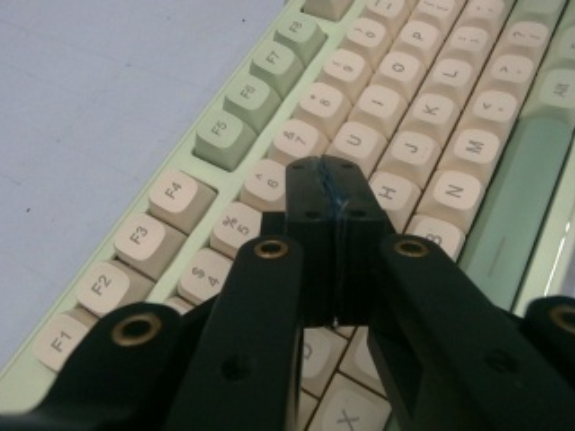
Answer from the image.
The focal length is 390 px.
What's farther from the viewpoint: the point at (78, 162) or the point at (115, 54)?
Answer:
The point at (115, 54)
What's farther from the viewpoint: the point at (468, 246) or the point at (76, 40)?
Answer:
The point at (76, 40)
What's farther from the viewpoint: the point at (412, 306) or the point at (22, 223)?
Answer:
The point at (22, 223)
